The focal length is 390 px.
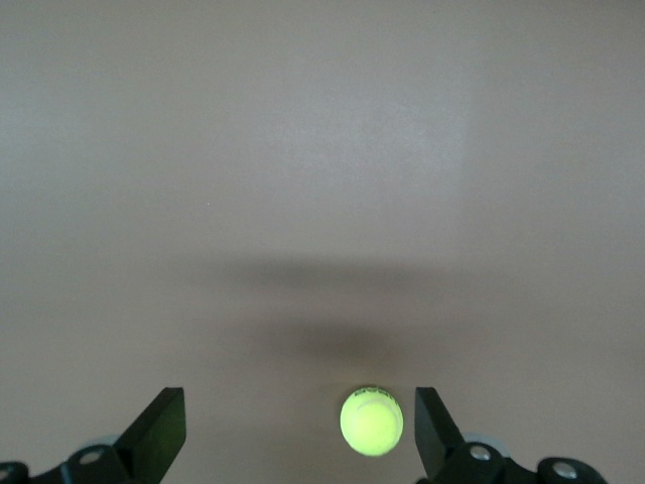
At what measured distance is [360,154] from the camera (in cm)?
40.4

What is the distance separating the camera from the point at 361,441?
392 mm

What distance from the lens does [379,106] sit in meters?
0.395

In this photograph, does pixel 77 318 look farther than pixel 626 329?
Yes

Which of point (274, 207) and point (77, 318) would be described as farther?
point (77, 318)

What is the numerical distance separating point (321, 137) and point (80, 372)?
39.3 cm

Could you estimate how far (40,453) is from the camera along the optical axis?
478mm

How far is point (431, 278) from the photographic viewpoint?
418 millimetres

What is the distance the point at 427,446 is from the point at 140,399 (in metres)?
0.431

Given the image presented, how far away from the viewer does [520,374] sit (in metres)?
0.428

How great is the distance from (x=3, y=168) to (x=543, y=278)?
600mm

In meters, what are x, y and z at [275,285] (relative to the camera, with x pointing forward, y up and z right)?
(0.430, -0.043, -0.055)

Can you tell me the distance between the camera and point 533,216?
1.320 feet

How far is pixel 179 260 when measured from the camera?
17.01 inches

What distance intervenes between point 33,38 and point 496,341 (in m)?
0.587

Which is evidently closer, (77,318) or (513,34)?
(513,34)

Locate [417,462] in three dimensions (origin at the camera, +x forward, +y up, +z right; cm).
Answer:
(45.1, -25.1, 10.7)

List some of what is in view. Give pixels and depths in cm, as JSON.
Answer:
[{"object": "tennis ball", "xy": [372, 420], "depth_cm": 39.0}]
